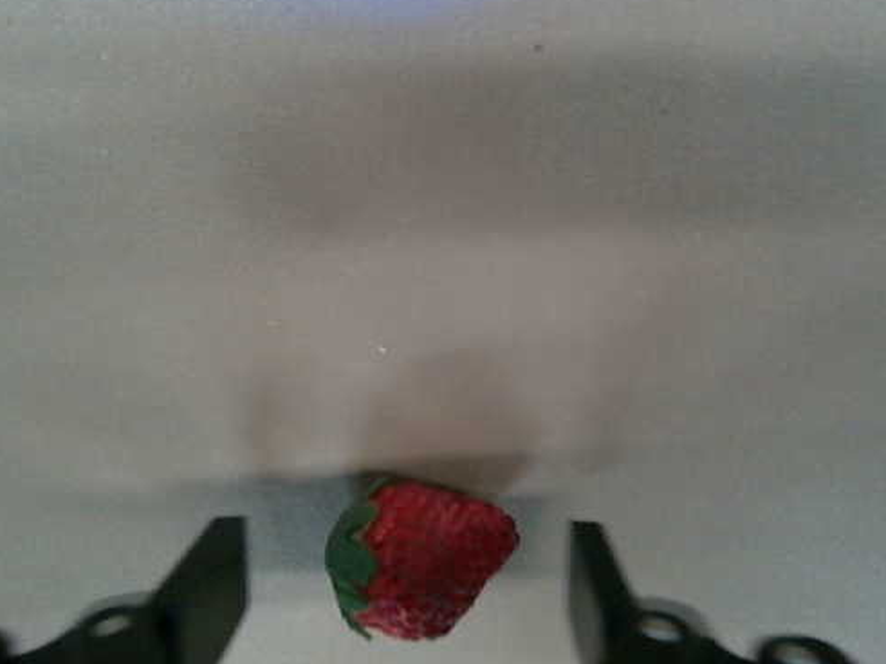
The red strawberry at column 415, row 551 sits 3.5 cm from the gripper's fingertips.
